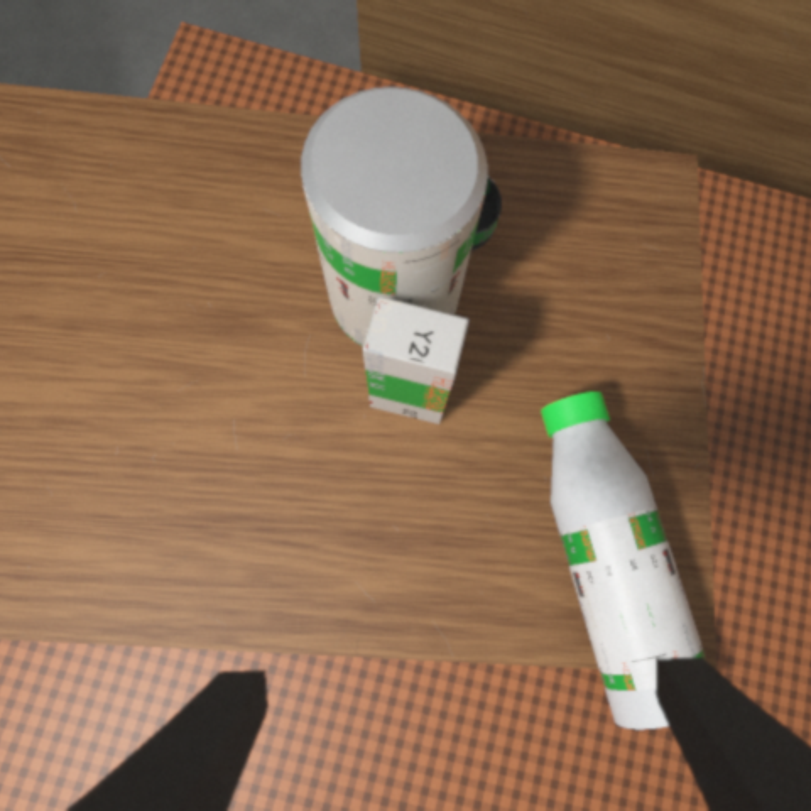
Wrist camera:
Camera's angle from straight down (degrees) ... 14
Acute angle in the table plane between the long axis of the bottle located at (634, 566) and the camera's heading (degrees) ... 18
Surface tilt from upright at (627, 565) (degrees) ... 78
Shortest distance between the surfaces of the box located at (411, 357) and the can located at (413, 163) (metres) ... 0.005
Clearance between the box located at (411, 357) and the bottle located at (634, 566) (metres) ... 0.046
